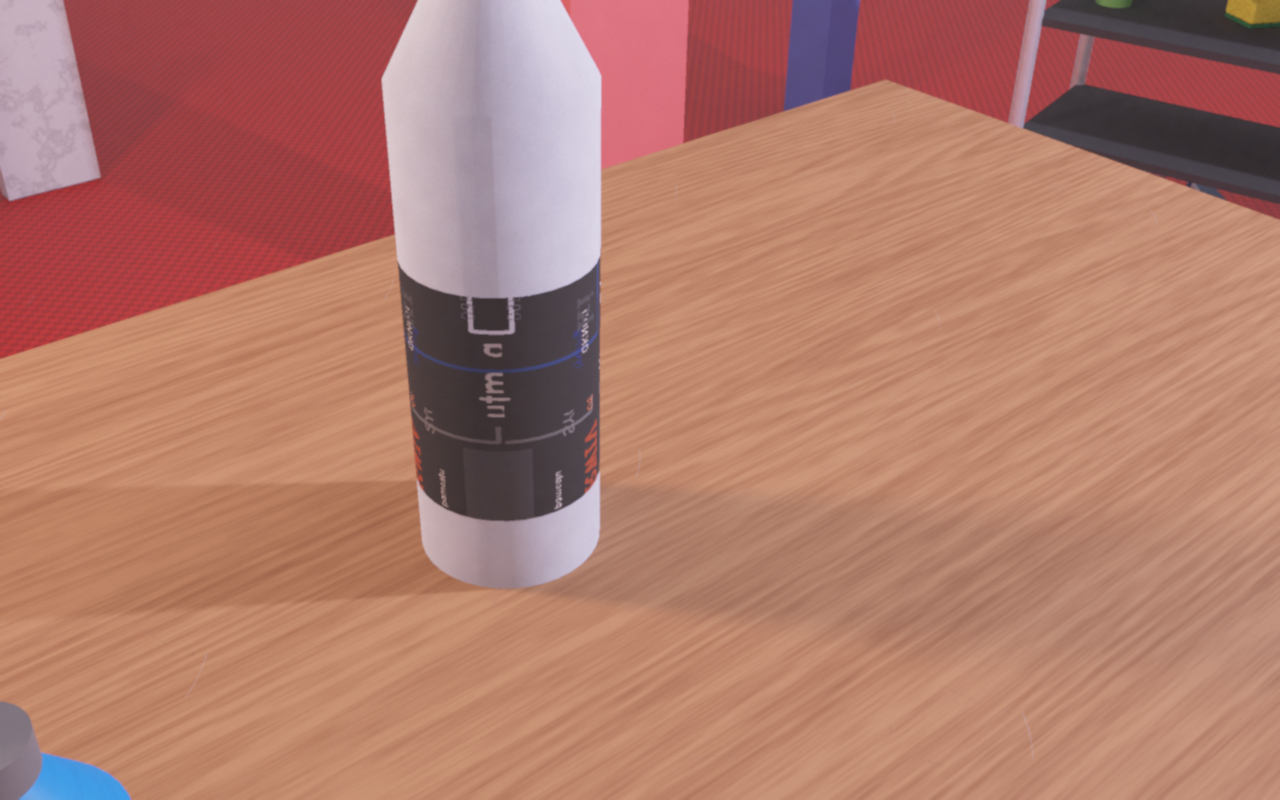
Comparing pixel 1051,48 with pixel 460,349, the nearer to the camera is pixel 460,349.
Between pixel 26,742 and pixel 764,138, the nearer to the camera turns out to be pixel 26,742.
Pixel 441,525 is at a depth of 62.7 cm.
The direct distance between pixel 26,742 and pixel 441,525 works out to 27.9 cm.
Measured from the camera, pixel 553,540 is 62.7 cm away.
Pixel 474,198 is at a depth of 52.6 cm.
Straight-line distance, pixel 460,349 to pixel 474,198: 7.1 cm.
